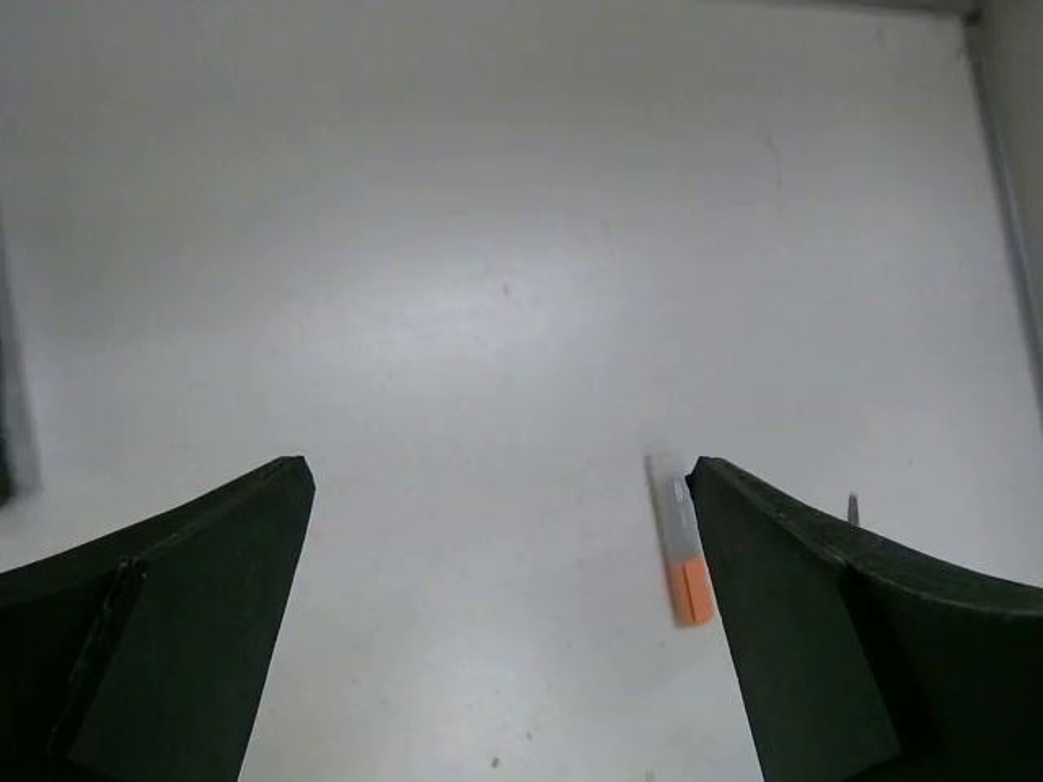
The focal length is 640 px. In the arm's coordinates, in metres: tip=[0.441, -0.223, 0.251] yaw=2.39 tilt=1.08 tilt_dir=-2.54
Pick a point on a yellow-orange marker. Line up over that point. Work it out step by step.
Yellow-orange marker: at (682, 549)
Where the gripper would land: (367, 487)
Offset right in the image ≈ 0.203 m
Offset up in the image ≈ -0.042 m
Image right, in the arm's axes = (cos(yaw), sin(yaw)) = (cos(2.39), sin(2.39)) = (-0.731, 0.683)
Image up, in the arm's axes = (-sin(yaw), cos(yaw)) = (-0.683, -0.731)
Move = offset right * image right + offset up * image up = 0.203 * (-0.731, 0.683) + (-0.042) * (-0.683, -0.731) = (-0.120, 0.169) m
Target = tip + move = (0.441, -0.223) + (-0.120, 0.169) = (0.321, -0.054) m
Length of the move = sqrt((-0.120)^2 + 0.169^2) = 0.207 m
Lined up to begin with (within 0.02 m)? 0.207 >= 0.02, so no
